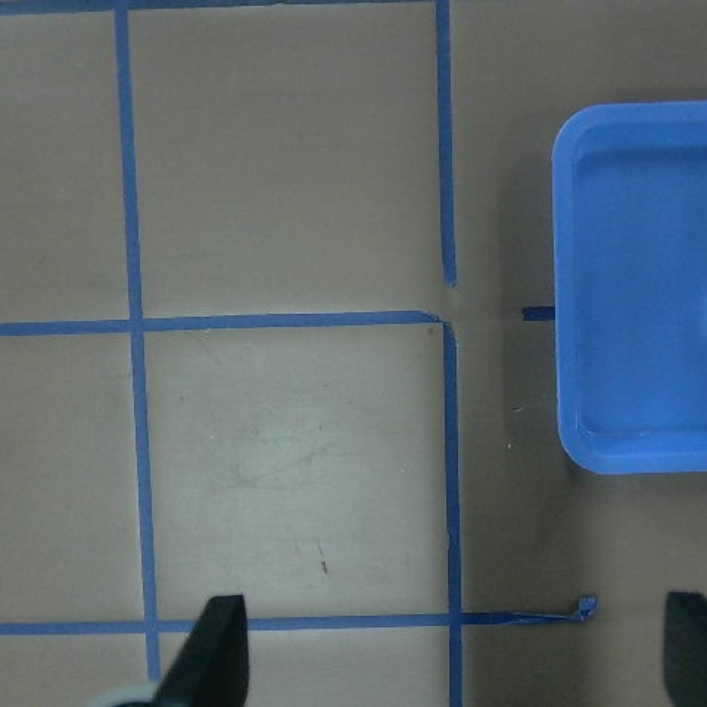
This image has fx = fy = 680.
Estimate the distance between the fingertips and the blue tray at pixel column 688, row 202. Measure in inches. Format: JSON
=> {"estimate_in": 17.6}
